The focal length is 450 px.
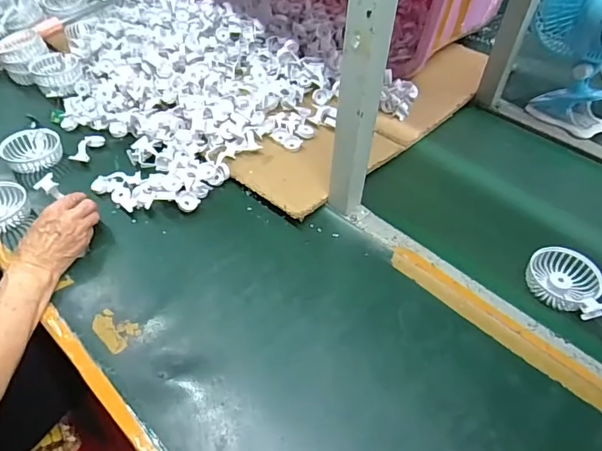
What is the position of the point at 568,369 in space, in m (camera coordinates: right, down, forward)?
(0.311, 0.168, 0.516)

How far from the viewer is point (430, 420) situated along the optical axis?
0.487 meters

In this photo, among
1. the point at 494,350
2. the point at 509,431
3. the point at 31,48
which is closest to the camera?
the point at 509,431

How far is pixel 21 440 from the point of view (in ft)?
2.008

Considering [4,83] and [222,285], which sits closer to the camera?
[222,285]

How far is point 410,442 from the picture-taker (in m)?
0.474

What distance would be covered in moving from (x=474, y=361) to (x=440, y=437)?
0.098 metres

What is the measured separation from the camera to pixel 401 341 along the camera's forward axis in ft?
1.774

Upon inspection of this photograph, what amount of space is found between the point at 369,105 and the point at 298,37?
17.14 inches

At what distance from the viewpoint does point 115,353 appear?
1.725 ft

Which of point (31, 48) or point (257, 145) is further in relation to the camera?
point (31, 48)

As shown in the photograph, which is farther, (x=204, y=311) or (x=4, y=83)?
(x=4, y=83)

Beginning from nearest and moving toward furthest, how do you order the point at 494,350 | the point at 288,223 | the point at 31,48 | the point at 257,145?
the point at 494,350 < the point at 288,223 < the point at 257,145 < the point at 31,48

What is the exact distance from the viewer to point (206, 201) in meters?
0.692

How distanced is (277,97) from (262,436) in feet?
1.888

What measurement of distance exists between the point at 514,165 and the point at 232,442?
0.782 metres

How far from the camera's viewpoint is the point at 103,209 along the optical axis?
2.245 ft

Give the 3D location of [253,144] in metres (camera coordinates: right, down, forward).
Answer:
(-0.078, -0.132, 0.742)

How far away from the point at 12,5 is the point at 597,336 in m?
1.278

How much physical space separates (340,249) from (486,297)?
20.1cm

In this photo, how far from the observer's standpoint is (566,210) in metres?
0.953

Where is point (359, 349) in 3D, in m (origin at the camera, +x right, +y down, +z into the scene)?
(0.070, 0.150, 0.533)

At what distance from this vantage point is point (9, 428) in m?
0.604
